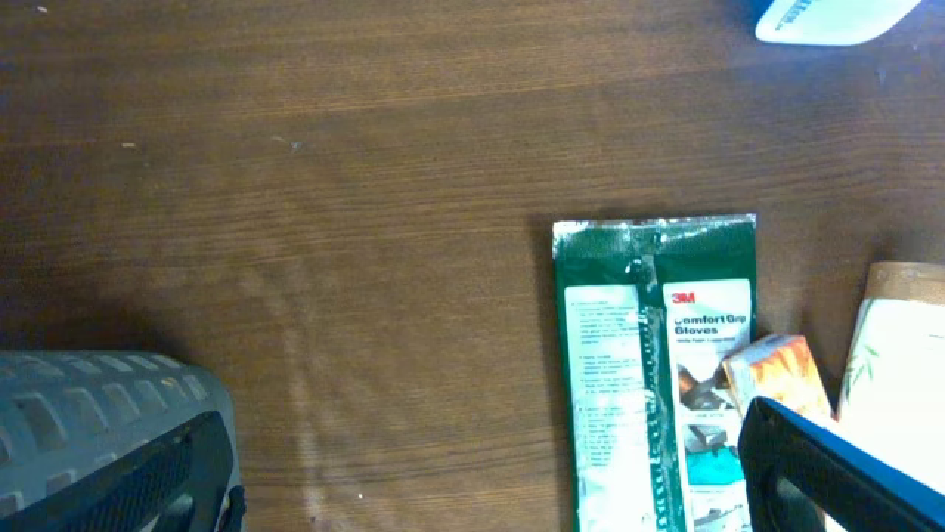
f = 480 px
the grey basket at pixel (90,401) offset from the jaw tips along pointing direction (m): 0.101
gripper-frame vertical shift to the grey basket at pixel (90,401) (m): down: 0.082
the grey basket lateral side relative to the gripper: left
